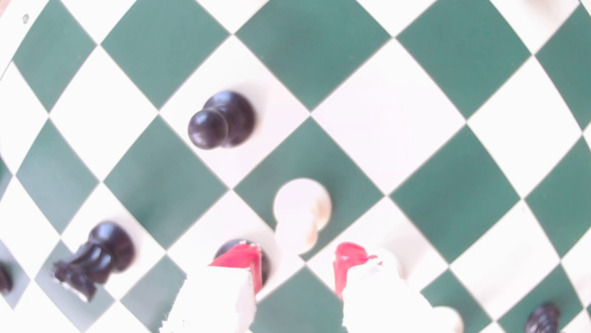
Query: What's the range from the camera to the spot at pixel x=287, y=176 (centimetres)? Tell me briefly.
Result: From the viewpoint of this photo, the spot at pixel x=287, y=176 is 14.6 cm away.
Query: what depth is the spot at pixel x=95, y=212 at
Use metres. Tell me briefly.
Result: Relative to the camera, the spot at pixel x=95, y=212 sits at a depth of 0.157 m.
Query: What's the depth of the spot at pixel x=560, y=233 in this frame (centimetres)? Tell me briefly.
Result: The spot at pixel x=560, y=233 is at a depth of 14.2 cm.
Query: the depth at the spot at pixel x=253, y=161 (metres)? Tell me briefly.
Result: From where the picture was taken, the spot at pixel x=253, y=161 is about 0.146 m away.
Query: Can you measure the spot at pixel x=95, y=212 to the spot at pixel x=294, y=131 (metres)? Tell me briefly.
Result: From the spot at pixel x=95, y=212 to the spot at pixel x=294, y=131 it is 0.086 m.
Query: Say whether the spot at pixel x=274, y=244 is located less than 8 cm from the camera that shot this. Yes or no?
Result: no
